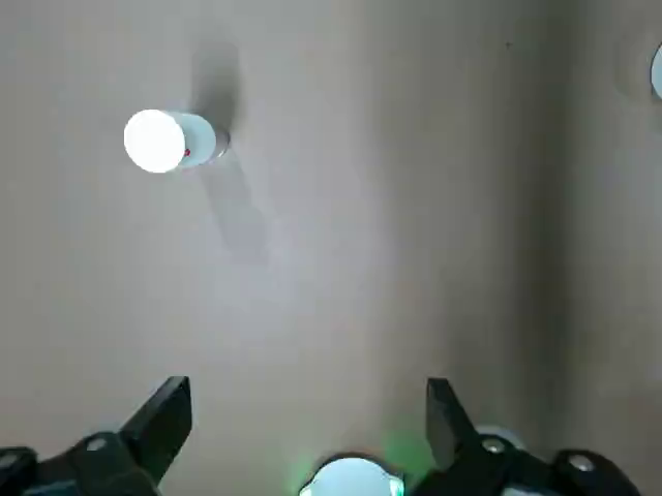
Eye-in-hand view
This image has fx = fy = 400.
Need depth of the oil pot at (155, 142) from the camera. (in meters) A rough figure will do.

Approximately 0.38 m.

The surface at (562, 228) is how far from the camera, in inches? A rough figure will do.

It's 24 in away.

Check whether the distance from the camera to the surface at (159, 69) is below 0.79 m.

yes

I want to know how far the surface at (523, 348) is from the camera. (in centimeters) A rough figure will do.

Maybe 65 cm.

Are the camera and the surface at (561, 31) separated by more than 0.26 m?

yes

